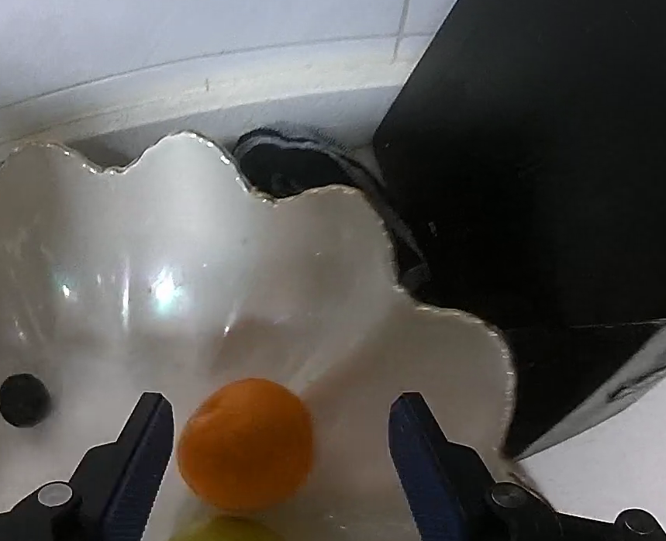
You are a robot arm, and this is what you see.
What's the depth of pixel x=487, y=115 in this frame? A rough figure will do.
approx. 13 cm

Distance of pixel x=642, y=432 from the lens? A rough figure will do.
approx. 20 cm

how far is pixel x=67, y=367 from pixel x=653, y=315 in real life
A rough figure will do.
approx. 20 cm

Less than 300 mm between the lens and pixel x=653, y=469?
yes

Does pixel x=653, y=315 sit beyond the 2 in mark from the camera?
yes

